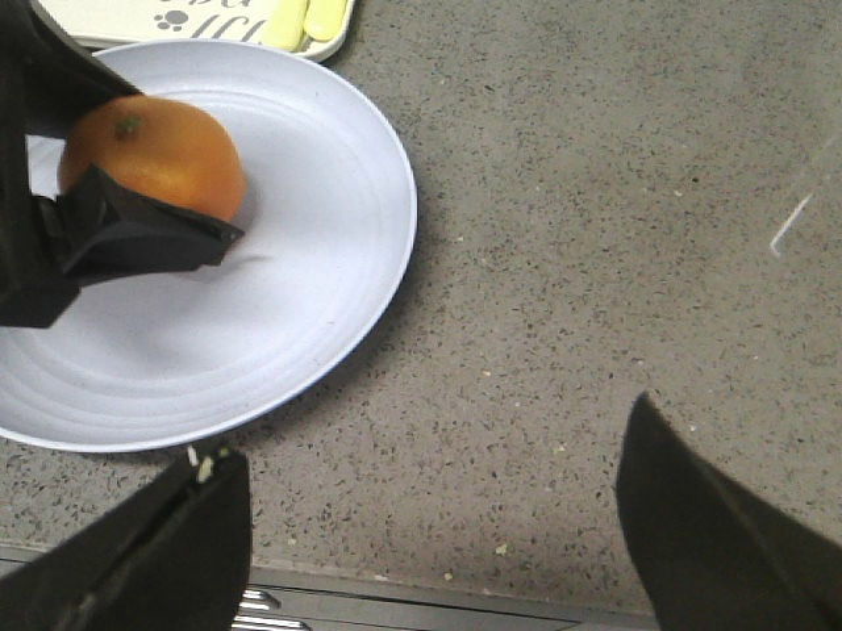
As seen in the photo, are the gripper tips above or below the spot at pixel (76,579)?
In the photo, the gripper tips are above the spot at pixel (76,579).

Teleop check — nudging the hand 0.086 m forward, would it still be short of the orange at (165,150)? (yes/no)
yes

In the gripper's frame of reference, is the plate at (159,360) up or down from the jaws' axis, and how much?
For the arm to point straight at the plate at (159,360), its up/down shift in the tool frame is 0.05 m down.

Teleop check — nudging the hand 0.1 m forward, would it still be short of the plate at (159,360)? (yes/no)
yes

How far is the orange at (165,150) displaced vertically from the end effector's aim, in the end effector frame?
In the tool frame, the up-or-down offset from the tool line to the orange at (165,150) is 0.04 m up.

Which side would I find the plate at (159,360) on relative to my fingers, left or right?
To line up with the plate at (159,360), the gripper must shift left.

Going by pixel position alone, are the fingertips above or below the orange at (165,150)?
In the picture, the fingertips are below the orange at (165,150).

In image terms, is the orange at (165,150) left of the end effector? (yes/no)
yes

